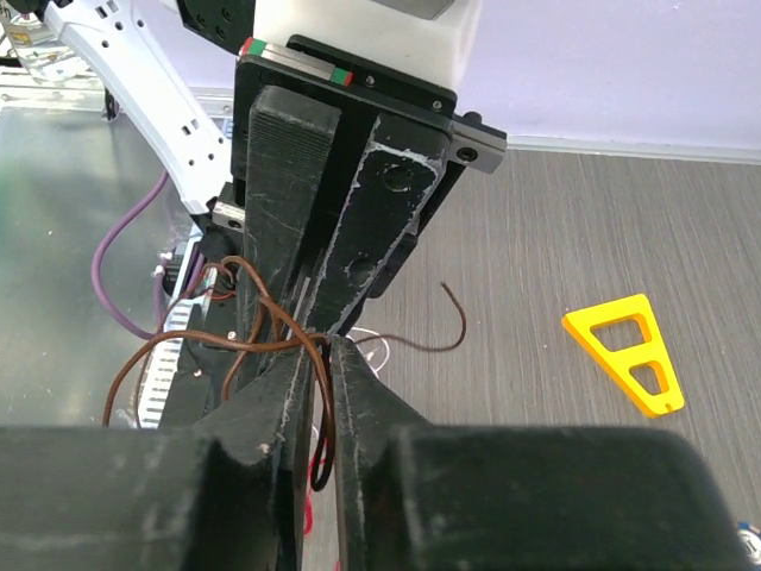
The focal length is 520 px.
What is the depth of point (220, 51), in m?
0.710
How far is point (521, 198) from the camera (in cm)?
65.4
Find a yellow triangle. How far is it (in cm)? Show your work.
Position in the image: (630, 308)
Endpoints: (602, 304), (643, 413)
Size in pixels = √((643 − 602)² + (413 − 304)²) = 116 px
True size ≈ 11.8 cm
Depth = focal length × true size / size in pixels = 520 × 11.8 / 116 = 52.9 cm
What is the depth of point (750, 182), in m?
0.660
